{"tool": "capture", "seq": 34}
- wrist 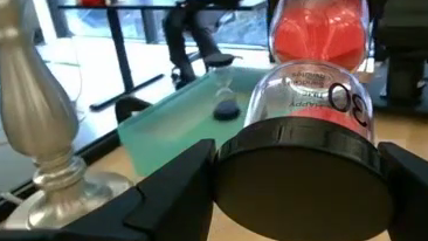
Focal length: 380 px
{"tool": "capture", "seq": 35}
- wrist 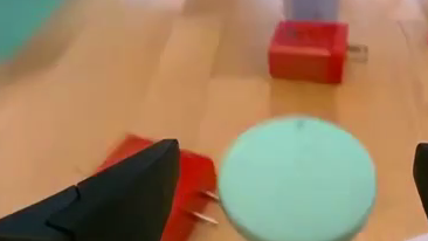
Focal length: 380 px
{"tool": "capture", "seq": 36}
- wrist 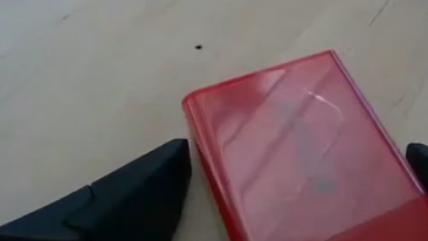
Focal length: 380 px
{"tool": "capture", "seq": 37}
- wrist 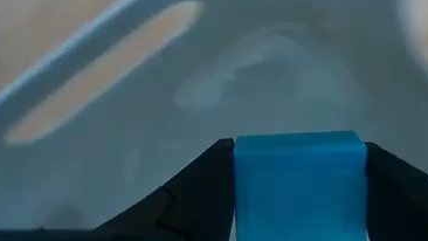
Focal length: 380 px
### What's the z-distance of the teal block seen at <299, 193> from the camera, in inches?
3.5 inches

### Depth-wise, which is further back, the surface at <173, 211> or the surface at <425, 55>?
the surface at <425, 55>

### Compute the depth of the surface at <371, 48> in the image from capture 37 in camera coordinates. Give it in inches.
5.8 inches

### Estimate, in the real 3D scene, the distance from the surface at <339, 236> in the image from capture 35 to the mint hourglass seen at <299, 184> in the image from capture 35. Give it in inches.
0.7 inches

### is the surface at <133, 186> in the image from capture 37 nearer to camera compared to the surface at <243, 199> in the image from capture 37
no

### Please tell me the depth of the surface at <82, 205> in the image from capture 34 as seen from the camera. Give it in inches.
15.4 inches

